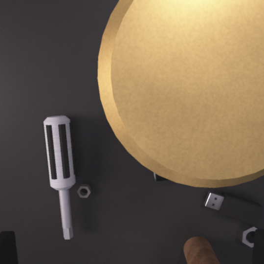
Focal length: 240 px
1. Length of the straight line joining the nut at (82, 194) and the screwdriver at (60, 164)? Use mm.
Approximately 36 mm.
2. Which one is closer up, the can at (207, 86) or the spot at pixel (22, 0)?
The can at (207, 86), I think.
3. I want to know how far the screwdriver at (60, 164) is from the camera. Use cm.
17.3 cm from the camera.
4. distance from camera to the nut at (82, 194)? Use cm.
19.4 cm or so.
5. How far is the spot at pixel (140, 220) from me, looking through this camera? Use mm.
200 mm from the camera.
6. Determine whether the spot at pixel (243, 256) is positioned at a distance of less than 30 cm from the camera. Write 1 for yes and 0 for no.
1
